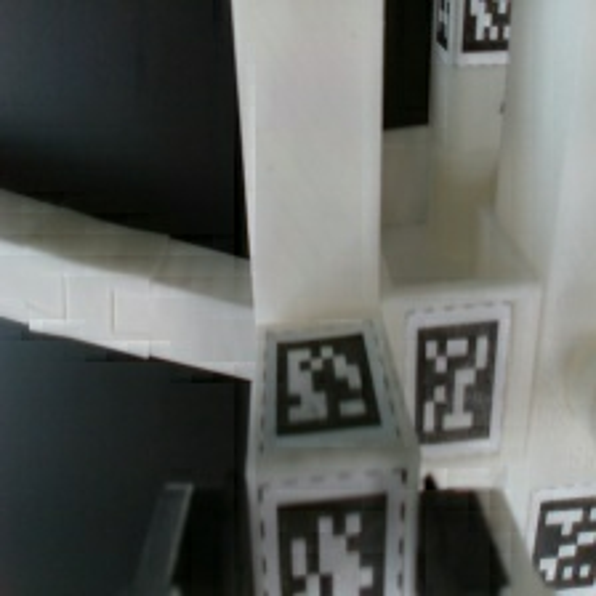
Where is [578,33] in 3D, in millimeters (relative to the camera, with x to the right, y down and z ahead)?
(58, -31, 88)

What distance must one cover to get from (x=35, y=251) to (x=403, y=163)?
159 millimetres

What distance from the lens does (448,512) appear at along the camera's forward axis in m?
0.074

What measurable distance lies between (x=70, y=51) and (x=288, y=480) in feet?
0.554

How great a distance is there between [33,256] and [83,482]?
90 mm

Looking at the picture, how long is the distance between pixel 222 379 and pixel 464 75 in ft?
0.457

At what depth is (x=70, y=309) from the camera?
0.178 meters

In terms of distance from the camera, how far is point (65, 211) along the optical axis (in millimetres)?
196

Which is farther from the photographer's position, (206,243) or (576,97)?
(206,243)

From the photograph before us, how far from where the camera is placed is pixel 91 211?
0.650ft

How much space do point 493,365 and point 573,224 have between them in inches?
1.01

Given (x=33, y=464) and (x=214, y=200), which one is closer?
(x=214, y=200)

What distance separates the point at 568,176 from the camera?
0.095m

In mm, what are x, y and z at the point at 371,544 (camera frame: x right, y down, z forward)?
(11, 23, 69)

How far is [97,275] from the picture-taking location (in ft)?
0.575

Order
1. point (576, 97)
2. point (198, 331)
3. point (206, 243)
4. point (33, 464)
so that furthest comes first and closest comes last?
point (33, 464) > point (206, 243) > point (198, 331) > point (576, 97)

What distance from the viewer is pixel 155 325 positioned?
18.1cm

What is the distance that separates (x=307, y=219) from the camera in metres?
0.095

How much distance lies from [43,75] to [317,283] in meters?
0.153

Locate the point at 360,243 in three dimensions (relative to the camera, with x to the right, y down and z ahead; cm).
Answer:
(1.3, -0.7, 9.7)

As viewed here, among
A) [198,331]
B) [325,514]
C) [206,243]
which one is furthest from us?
[206,243]

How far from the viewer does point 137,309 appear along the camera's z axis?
17.9cm

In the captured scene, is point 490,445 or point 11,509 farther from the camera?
point 11,509
